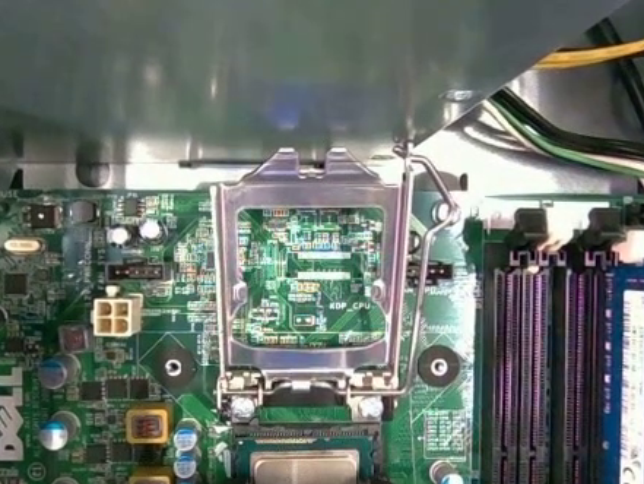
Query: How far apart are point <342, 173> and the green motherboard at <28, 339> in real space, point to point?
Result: 99 mm
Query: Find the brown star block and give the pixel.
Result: No brown star block in view
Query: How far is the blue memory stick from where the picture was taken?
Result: 152 mm
